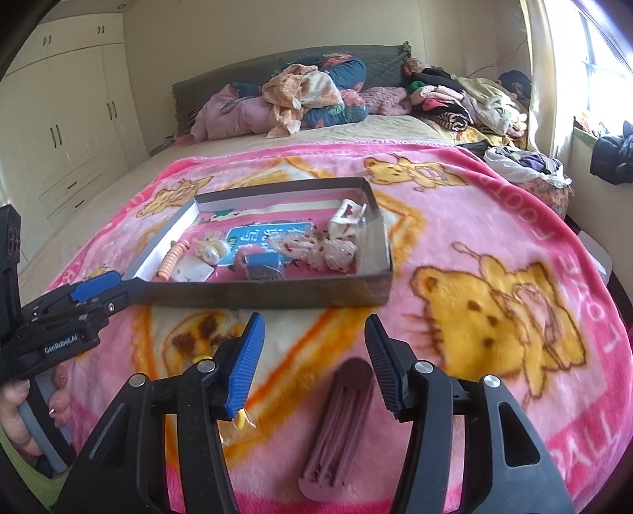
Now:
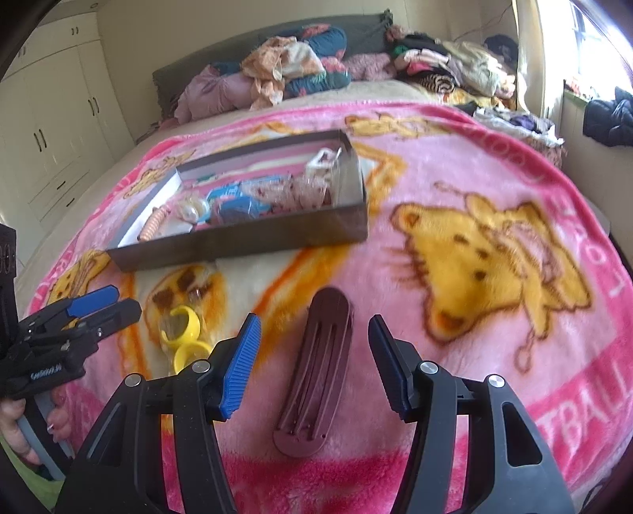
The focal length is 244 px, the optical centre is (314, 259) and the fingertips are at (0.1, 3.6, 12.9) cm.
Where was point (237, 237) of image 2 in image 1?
[263, 293]
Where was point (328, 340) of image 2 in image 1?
[351, 403]
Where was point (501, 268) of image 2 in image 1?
[507, 335]
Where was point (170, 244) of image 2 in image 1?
[192, 289]
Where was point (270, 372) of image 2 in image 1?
[294, 427]
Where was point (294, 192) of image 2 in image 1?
[323, 254]
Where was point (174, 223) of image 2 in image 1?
[193, 262]
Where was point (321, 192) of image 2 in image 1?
[349, 257]
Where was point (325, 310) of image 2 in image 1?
[350, 378]
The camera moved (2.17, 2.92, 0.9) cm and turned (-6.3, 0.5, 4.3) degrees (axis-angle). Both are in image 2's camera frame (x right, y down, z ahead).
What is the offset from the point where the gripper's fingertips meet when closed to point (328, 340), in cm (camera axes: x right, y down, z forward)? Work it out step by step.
Same point in image 1: (351, 403)
Lens distortion: too large to triangulate
Estimated depth ≈ 14.3 cm
Right of the camera ≈ 0.9 cm
Down from the camera ≈ 4.9 cm
From the fingertips = (right, down, depth) - fingertips = (0.9, 4.9, 14.3) - (0.1, 3.6, 12.9) = (0.8, 1.3, 1.4) cm
Between the fingers? maybe
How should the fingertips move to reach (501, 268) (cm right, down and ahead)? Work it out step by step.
Same point in image 1: (507, 335)
Lens distortion: too large to triangulate
Estimated depth ≈ 14.9 cm
Right of the camera ≈ 14.6 cm
Down from the camera ≈ 0.7 cm
From the fingertips = (right, down, depth) - fingertips = (14.6, 0.7, 14.9) - (0.1, 3.6, 12.9) = (14.5, -2.9, 2.0) cm
Between the fingers? no
